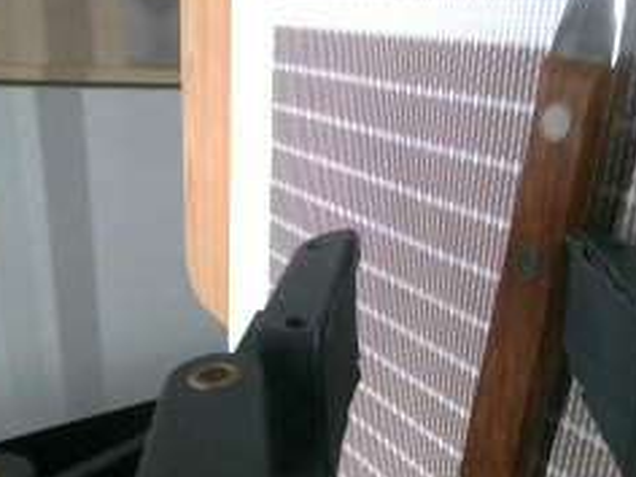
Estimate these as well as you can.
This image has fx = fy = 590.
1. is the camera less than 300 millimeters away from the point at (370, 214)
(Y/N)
Y
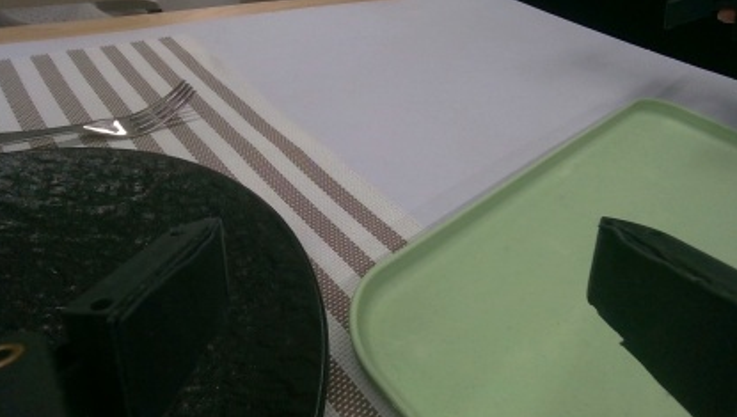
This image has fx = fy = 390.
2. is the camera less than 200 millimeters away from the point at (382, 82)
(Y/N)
N
